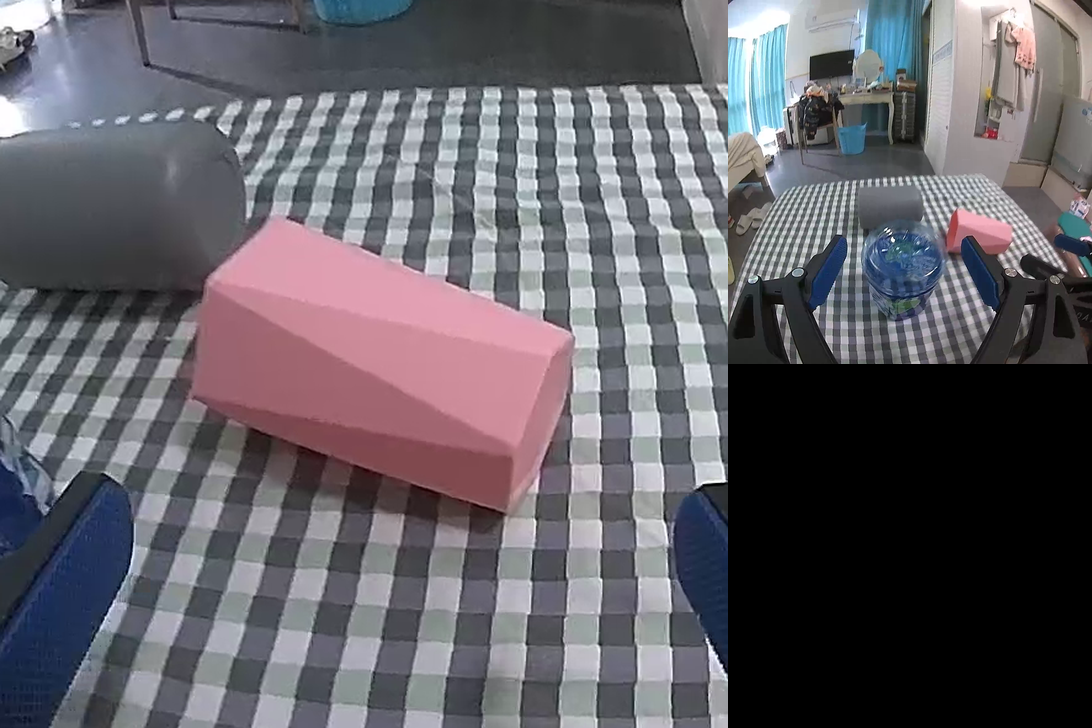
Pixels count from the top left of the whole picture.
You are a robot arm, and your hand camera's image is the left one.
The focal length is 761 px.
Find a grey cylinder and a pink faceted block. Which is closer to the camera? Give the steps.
Grey cylinder: pixel (105, 212), depth ≈ 27.0 cm
Pink faceted block: pixel (388, 399), depth ≈ 19.1 cm
Compare the depths: 19.1 < 27.0
Answer: pink faceted block
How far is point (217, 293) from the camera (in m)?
0.21
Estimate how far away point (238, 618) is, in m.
0.19
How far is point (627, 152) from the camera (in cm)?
35.5
